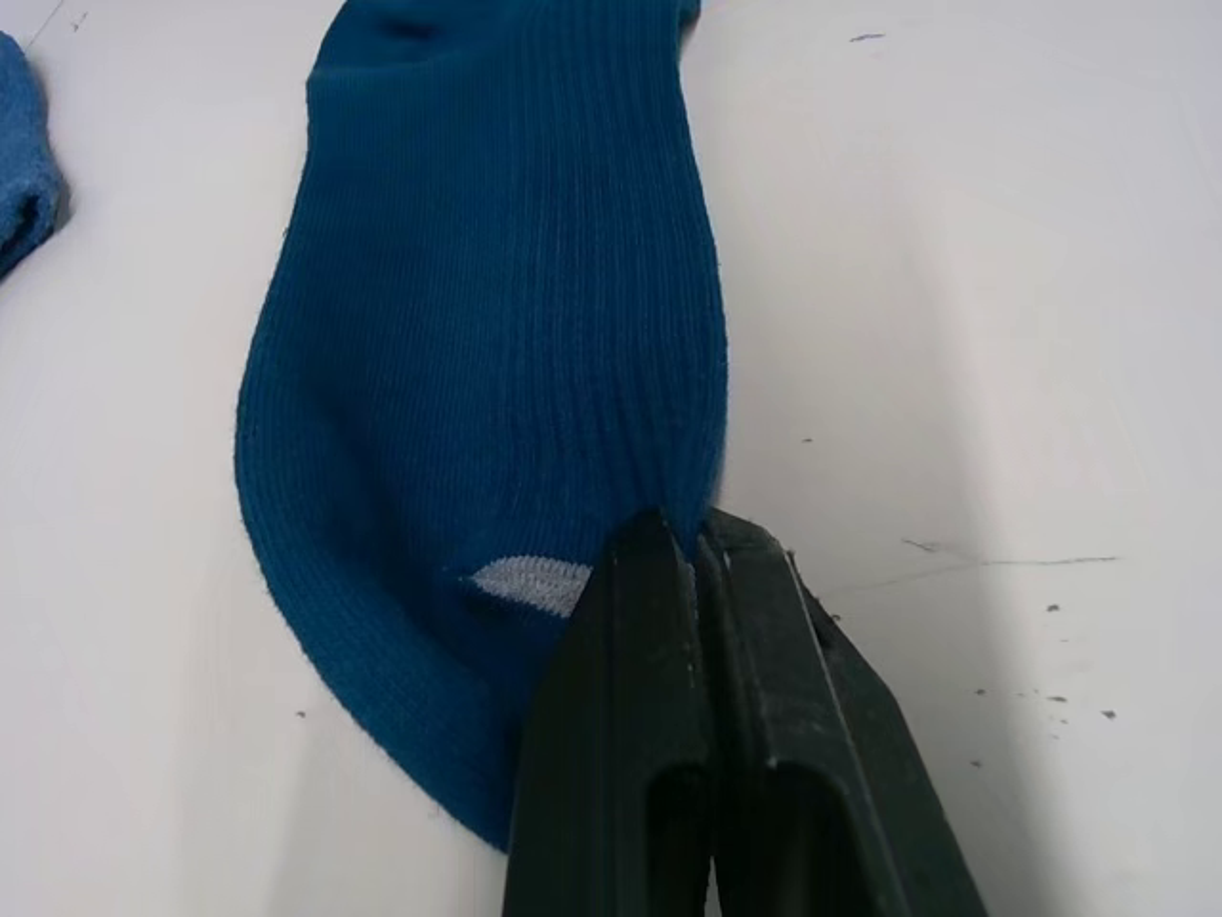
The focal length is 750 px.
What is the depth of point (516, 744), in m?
0.08
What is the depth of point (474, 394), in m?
0.11
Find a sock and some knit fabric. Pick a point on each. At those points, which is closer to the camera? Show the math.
Sock: pixel (485, 371), depth ≈ 11.2 cm
Knit fabric: pixel (35, 172), depth ≈ 19.1 cm
Comparison: 11.2 < 19.1
Answer: sock
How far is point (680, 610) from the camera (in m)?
0.07
